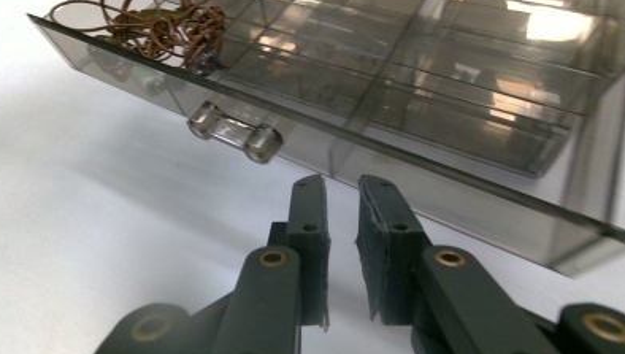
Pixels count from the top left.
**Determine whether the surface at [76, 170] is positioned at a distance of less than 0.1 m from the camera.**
no

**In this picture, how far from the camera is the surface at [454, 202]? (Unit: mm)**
102

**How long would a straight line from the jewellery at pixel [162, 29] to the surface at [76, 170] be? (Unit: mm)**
115

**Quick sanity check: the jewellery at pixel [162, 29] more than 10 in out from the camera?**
no

